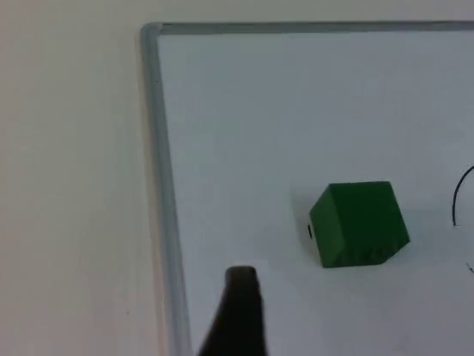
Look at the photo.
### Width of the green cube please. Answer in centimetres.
Roughly 7 centimetres.

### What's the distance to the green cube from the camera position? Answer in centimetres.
Close to 38 centimetres.

